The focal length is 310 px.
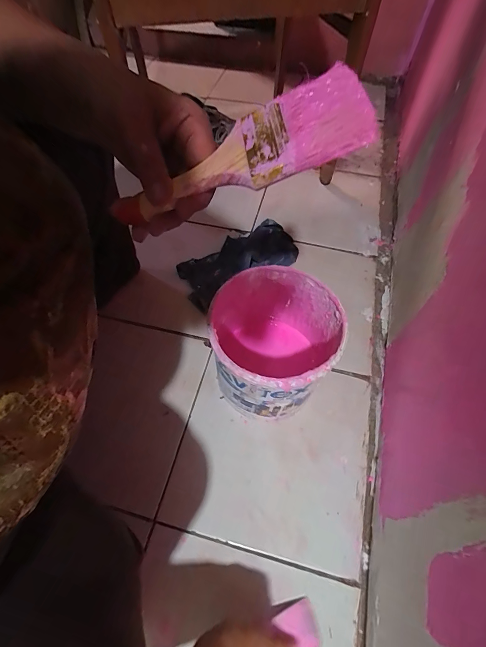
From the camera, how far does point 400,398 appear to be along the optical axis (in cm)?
54.9

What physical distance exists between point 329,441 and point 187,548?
0.844 ft

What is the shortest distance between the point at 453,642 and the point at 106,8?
827 mm

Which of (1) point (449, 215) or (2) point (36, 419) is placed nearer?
(2) point (36, 419)

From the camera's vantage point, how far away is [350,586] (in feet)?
1.352

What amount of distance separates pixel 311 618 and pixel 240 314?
0.412 meters

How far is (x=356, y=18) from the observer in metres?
0.544

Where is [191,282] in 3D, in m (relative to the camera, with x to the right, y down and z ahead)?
(-0.105, -0.085, 0.640)

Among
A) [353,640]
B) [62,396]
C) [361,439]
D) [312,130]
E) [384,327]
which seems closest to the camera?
[312,130]

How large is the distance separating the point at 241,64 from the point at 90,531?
131.6cm

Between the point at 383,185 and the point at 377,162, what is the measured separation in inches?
3.41

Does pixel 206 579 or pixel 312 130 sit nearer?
pixel 312 130

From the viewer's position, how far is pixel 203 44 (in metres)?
1.055

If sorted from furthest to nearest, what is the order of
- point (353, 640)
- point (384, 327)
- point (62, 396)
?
point (384, 327) → point (353, 640) → point (62, 396)

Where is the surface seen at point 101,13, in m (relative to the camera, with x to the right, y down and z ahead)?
(-0.209, -0.457, 0.460)

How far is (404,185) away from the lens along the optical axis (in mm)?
703

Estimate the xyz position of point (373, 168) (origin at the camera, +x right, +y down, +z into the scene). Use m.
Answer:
(0.355, -0.423, 0.850)

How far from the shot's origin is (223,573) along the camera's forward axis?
1.357 feet

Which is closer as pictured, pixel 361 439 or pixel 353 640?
pixel 353 640

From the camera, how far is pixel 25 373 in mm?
185

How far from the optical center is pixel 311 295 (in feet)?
1.520

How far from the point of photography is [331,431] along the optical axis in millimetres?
512

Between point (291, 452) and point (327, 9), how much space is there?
2.610ft
